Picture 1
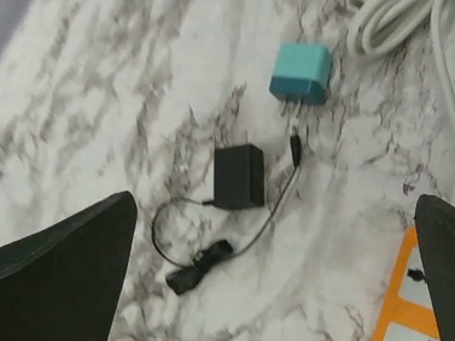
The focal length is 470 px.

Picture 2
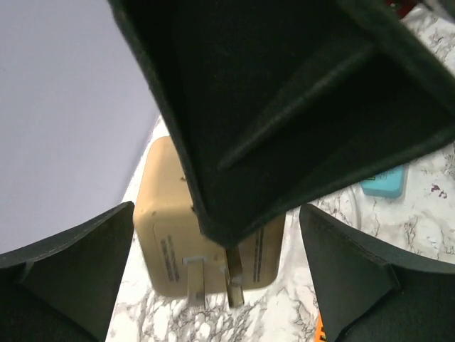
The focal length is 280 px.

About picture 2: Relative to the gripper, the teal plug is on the right.
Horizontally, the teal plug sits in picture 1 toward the right.
